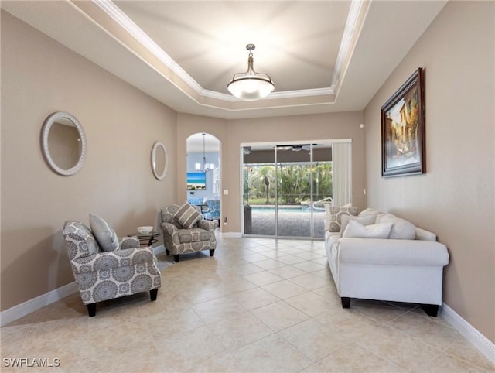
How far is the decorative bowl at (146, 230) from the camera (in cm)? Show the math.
Edge pixels: (136, 230), (153, 228)
Physical size ≈ 24.7 cm
Size in pixels = sqrt((153 - 136)^2 + (230 - 228)^2) = 17 px
Focal length ≈ 270 px
Distance = focal length * physical size / size in pixels = 270 * 24.7 / 17 = 392.3 cm
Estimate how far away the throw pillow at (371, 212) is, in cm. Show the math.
Edge pixels: (358, 213), (382, 213)
Physical size ≈ 35.9 cm
Size in pixels = 382 - 358 = 24 px
Distance = focal length * physical size / size in pixels = 270 * 35.9 / 24 = 403.9 cm
